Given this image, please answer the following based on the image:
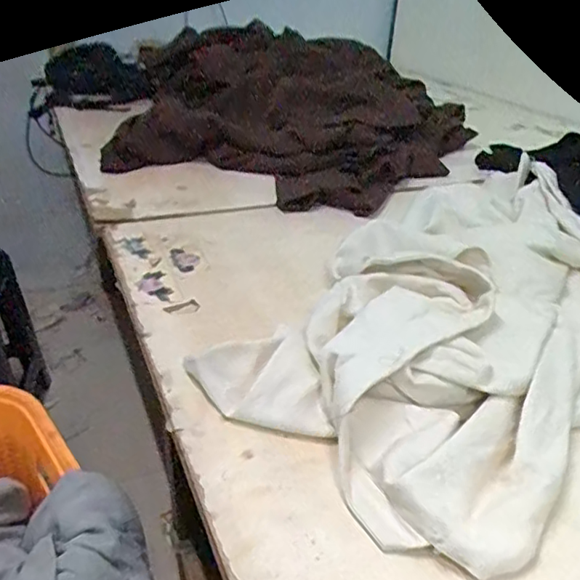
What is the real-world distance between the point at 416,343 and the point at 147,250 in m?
0.405

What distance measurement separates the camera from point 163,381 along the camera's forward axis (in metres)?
0.541

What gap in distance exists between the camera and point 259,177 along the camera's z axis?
0.935 m

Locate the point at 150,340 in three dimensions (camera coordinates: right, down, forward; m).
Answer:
(-0.144, 0.052, 0.601)

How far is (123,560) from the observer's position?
54.7 cm

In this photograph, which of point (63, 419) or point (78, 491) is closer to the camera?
point (78, 491)

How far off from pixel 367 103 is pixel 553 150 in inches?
13.28

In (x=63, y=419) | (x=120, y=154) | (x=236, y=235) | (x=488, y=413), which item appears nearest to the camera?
(x=488, y=413)

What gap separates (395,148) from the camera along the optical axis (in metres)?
1.013

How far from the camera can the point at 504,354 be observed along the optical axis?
1.656 feet

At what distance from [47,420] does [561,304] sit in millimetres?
638

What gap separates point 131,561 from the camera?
55.0 centimetres

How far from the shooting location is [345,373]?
475 mm

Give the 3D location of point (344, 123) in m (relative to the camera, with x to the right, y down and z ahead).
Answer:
(0.094, -0.290, 1.016)

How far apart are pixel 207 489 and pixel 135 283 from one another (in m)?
0.326

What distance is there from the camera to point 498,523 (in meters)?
0.403

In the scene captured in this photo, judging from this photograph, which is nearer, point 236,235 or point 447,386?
point 447,386

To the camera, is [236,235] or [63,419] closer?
[236,235]

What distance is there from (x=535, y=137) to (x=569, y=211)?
23.19 inches

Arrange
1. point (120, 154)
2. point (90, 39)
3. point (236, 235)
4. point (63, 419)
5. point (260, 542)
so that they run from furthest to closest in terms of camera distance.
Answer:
point (63, 419) → point (90, 39) → point (120, 154) → point (236, 235) → point (260, 542)

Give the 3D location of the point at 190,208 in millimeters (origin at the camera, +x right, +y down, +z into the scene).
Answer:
(-146, -119, 854)

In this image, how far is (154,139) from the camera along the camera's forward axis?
3.482 feet

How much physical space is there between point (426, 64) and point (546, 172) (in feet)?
3.689
